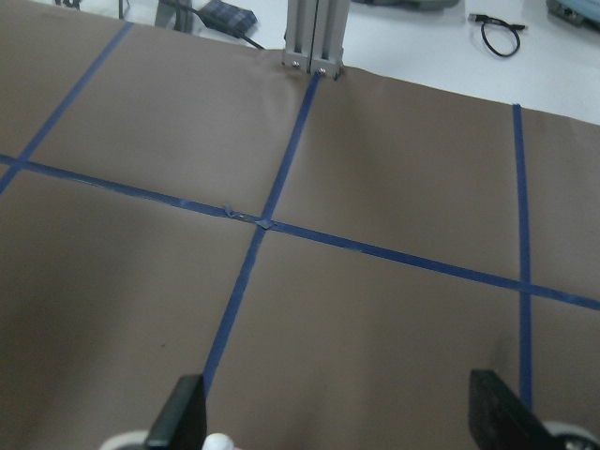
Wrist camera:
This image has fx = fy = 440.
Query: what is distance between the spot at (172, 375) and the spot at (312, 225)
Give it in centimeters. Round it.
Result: 17 cm.
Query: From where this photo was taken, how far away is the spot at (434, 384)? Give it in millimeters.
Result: 339 mm.
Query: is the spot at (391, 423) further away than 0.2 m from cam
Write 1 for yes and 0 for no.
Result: 1
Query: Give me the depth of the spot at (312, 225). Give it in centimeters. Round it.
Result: 41 cm.
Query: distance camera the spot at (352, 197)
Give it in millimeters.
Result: 427 mm.
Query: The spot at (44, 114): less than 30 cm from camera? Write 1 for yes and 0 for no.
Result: 0
